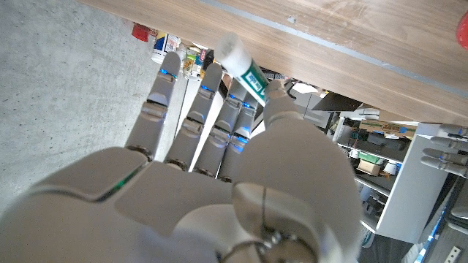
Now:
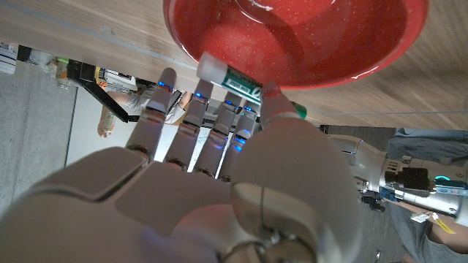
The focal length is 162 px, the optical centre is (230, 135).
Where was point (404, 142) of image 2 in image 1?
out of view
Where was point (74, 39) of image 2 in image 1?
[245, 33]
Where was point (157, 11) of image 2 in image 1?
out of view
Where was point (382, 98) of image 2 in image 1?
out of view
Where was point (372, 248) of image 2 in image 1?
out of view
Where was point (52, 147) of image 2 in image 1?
[170, 124]
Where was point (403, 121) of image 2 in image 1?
out of view
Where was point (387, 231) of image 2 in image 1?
out of view
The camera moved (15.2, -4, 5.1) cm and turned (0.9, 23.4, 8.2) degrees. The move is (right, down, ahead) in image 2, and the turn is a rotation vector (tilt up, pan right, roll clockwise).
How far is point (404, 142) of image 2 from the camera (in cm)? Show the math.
Match in image 1: out of view, so can't triangulate
Estimated depth ~ 87.4 cm
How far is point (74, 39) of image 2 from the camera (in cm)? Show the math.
Match in image 1: (245, 33)
Lens distortion: small, but non-square pixels can throw off triangulation
Estimated depth ~ 31.6 cm
